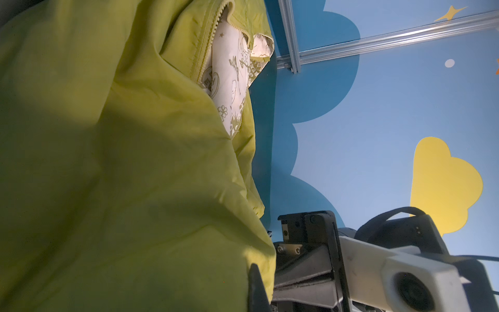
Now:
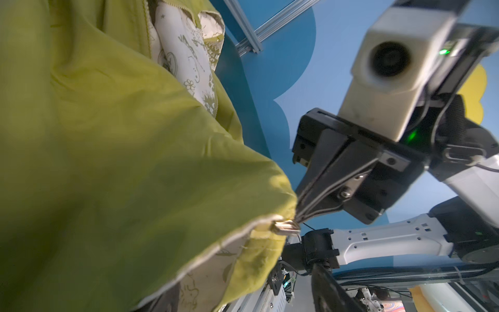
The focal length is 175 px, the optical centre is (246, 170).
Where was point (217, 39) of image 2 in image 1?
[262, 59]
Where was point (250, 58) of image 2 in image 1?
[286, 75]
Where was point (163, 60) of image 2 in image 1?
[208, 76]
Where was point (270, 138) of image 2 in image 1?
[276, 157]
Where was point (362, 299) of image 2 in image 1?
on the gripper
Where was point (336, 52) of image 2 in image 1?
[366, 107]
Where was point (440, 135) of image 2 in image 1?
moved
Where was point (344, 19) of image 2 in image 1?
[385, 80]
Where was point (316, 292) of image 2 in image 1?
on the gripper
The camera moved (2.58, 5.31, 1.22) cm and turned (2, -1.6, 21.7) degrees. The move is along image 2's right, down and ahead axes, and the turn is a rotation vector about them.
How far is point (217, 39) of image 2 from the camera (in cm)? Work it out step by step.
Same point in image 1: (262, 59)
Lens distortion: small, but non-square pixels can throw off triangulation
Estimated depth ≈ 39.4 cm
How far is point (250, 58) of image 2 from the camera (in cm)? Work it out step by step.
Same point in image 1: (286, 75)
Lens distortion: small, but non-square pixels can throw off triangulation
Estimated depth ≈ 74.8 cm
